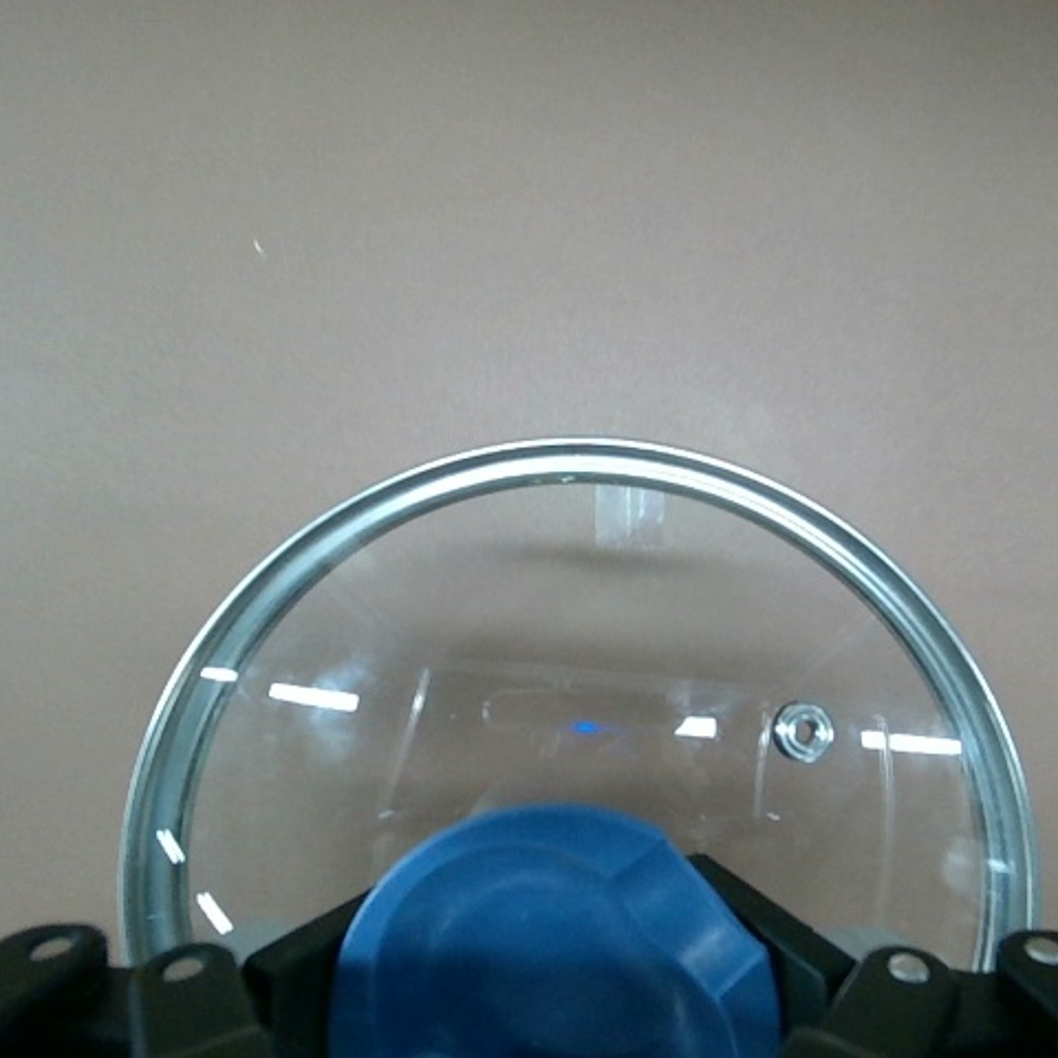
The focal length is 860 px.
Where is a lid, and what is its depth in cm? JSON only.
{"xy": [624, 627], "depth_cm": 29.8}
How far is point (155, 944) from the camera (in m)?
0.17
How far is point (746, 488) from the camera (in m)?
0.18
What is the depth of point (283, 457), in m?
0.30
